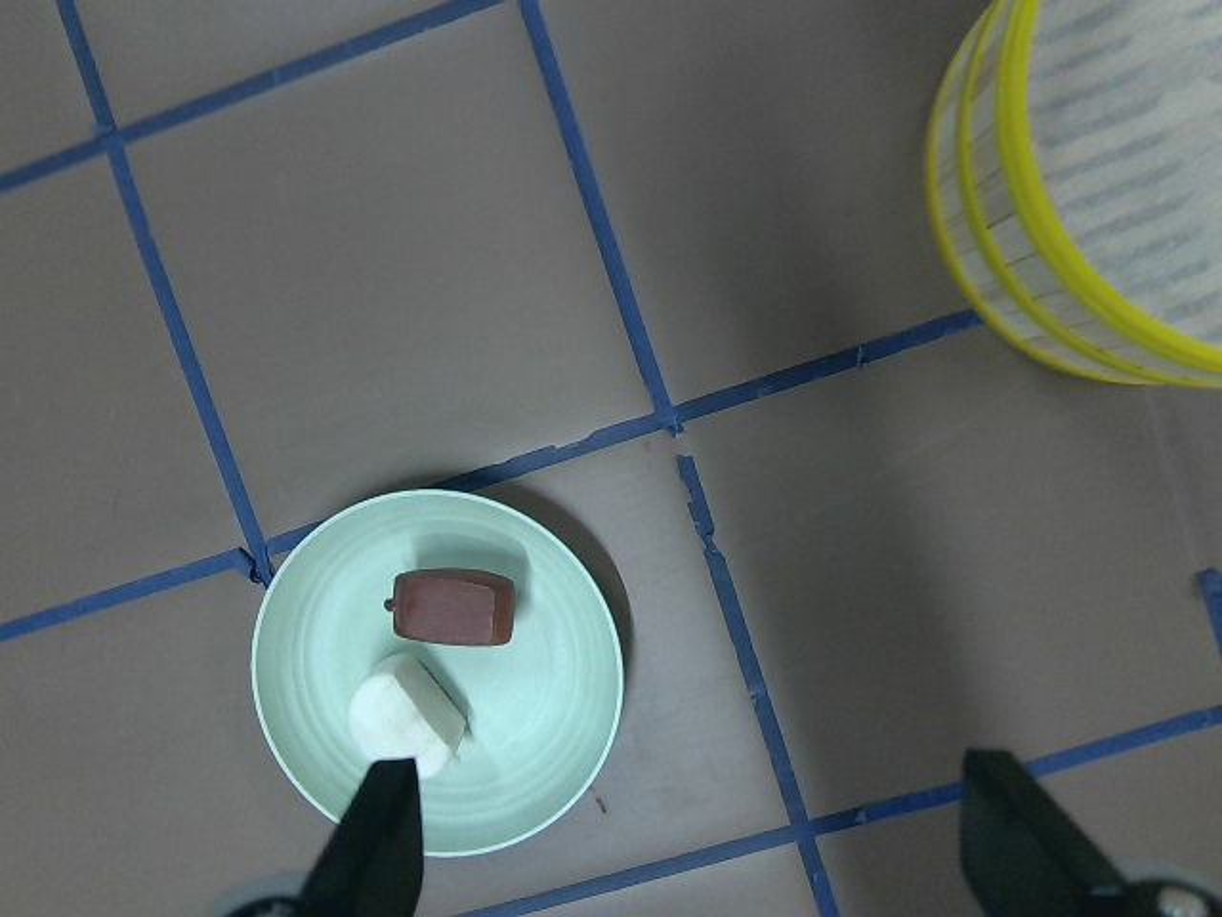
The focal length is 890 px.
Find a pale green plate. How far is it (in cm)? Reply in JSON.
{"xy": [541, 696], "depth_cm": 48.2}
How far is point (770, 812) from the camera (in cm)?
48.4
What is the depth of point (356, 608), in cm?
48.6
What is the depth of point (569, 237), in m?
0.47
